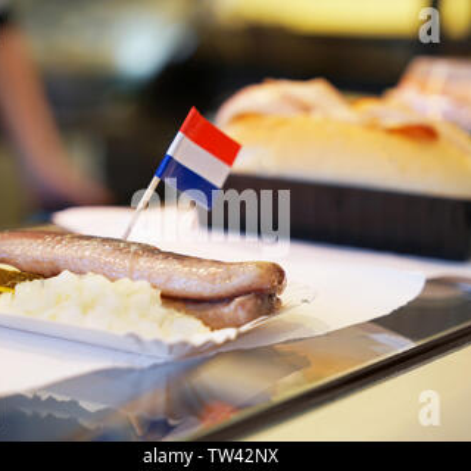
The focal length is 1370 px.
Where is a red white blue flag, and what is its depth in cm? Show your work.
Pixel: (199, 159)
Endpoints: (192, 197), (205, 119)
Size in the image = √((205 − 192)² + (197 − 119)²) = 79 px
Actual size ≈ 3.2 cm
Depth = focal length × actual size ÷ size in the image = 1370 × 3.2 ÷ 79 = 55.5 cm
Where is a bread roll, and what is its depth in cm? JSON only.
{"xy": [356, 143], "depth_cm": 71.6}
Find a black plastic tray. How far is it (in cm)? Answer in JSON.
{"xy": [377, 218], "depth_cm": 71.5}
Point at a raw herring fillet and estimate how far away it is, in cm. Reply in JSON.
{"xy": [111, 264], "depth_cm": 51.8}
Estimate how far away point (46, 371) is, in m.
0.465
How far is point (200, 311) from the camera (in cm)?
50.8
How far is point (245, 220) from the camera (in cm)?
72.3
